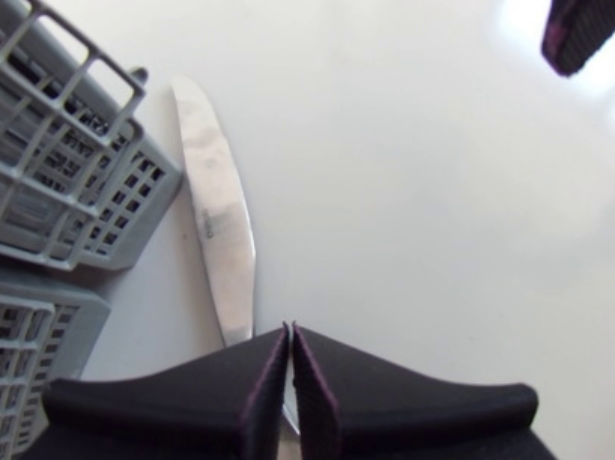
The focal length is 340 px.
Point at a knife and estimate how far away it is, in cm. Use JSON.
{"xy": [211, 196], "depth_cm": 13.0}
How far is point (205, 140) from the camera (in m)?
0.135
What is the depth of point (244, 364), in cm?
6.5
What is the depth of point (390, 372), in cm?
5.9
